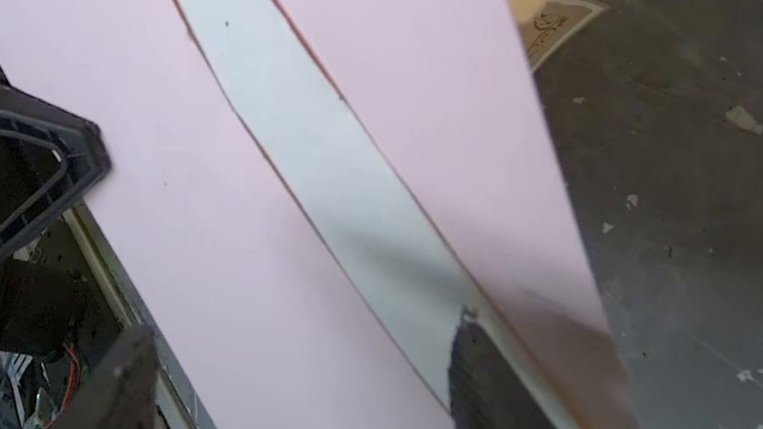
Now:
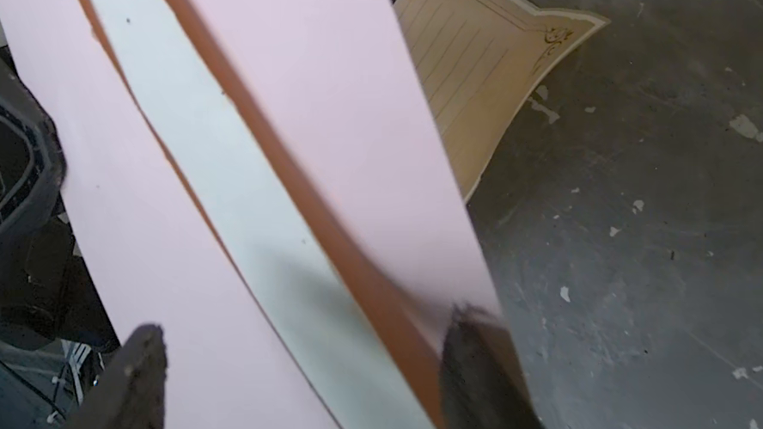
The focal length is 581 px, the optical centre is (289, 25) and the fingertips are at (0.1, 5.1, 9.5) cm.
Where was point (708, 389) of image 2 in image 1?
[712, 392]
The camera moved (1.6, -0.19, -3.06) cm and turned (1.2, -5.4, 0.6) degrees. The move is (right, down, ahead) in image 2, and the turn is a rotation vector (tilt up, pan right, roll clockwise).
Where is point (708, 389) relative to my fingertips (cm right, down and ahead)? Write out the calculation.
Same point in image 1: (712, 392)
Lens distortion: small
Without the rotation = (712, 392) rotated by (-1.2, 5.4, -0.6) degrees = (814, 434)
Parallax in x = 814 - 708 = 106 px
Pixels from centre = 814 - 289 = 525 px
Depth = (focal length * move right - pixels from centre * move ahead) / parallax = (581 * 1.6 - 525 * (-3.06)) / 106 = (929.6 - (-1606.5)) / 106 = 2536.1 / 106 = 23.9 cm
Right of the camera ≈ 17.2 cm
Down from the camera ≈ 14.0 cm
From the fingertips = (right, down, depth) - fingertips = (17.2, 14.0, 23.9) - (0.1, 5.1, 9.5) = (17.1, 8.9, 14.4) cm
Is that point where the fingertips would close? no
